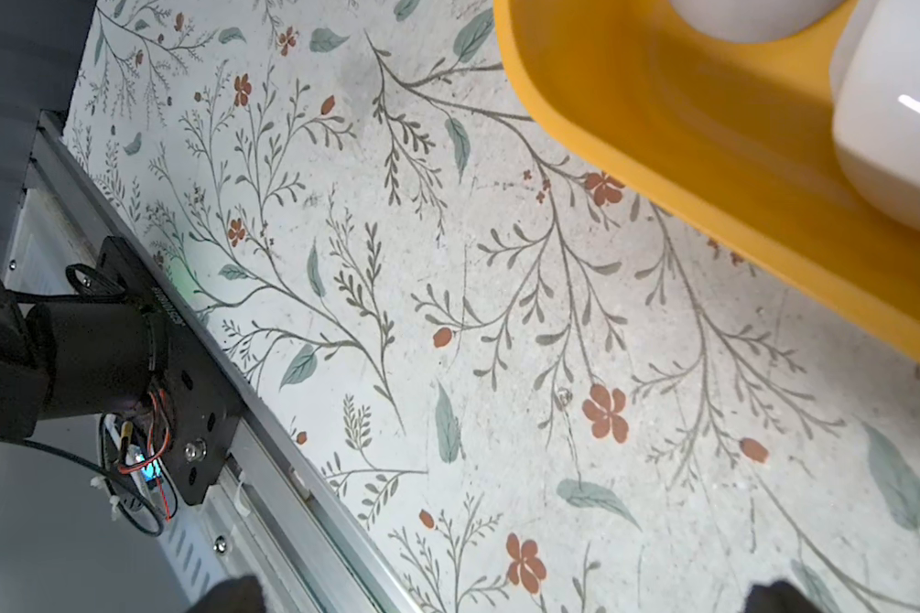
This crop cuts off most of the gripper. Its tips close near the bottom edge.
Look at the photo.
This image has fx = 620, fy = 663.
**Question:** what correction lines the end effector up with the yellow storage box at x=703, y=143? horizontal and vertical
**Answer:** 2.3 inches right, 1.3 inches up

**Question:** How far must you still advance to be level with the yellow storage box at x=703, y=143?
**Answer:** 4.9 inches

